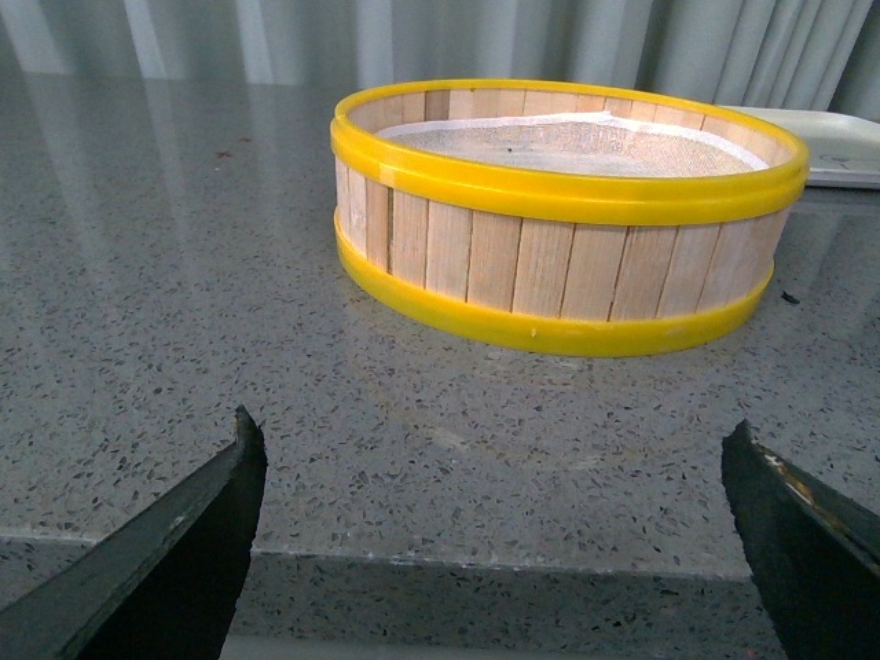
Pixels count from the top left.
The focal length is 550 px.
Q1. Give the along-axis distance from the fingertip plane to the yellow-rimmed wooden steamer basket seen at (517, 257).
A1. 10.6 centimeters

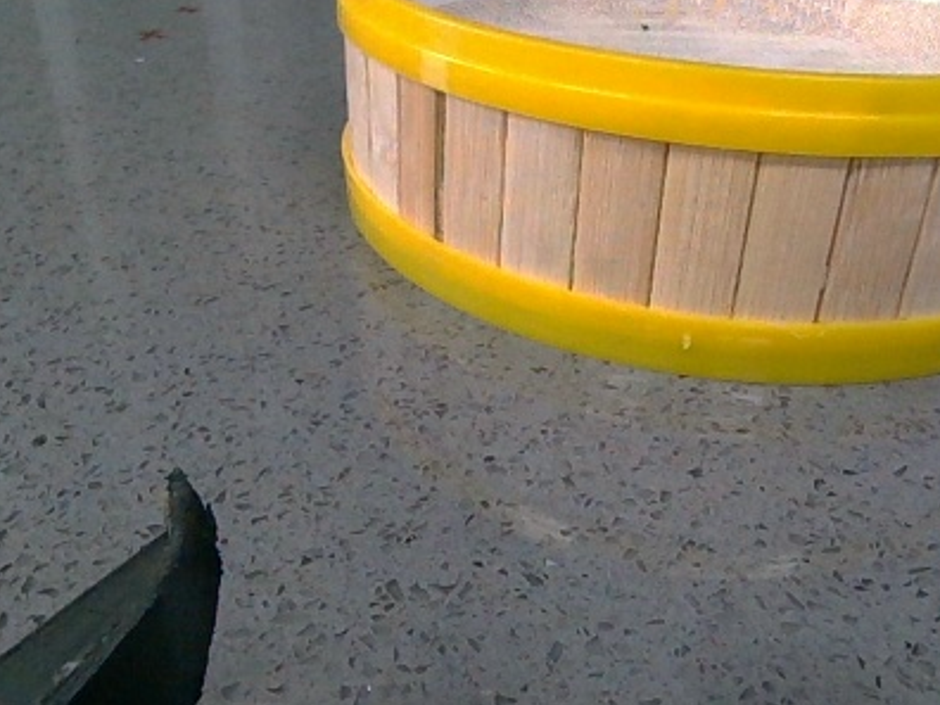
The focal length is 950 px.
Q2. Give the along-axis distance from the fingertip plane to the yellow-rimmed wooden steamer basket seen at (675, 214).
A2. 10.5 centimeters

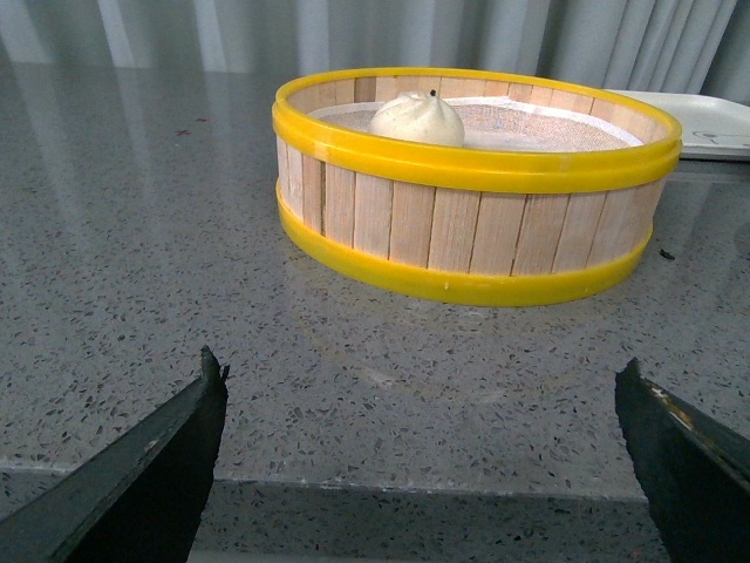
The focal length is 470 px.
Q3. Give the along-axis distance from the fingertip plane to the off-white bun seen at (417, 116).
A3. 19.7 centimeters

